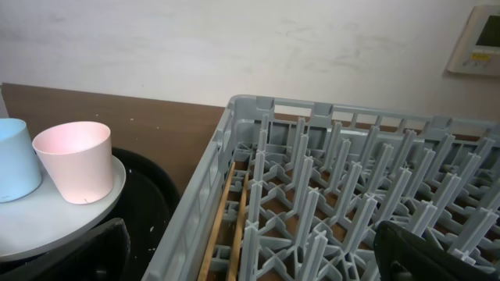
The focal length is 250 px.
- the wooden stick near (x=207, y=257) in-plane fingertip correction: Left 4.0 centimeters; down 13.7 centimeters.
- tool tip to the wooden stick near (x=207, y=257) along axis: 10.5 centimeters.
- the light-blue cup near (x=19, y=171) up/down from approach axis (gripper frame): Down 9.1 centimeters.
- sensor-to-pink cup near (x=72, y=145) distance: 32.0 centimeters.
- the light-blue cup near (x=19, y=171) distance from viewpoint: 30.5 centimeters.
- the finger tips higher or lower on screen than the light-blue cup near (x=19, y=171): Lower.
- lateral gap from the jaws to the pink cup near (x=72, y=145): Left 22.5 centimeters.
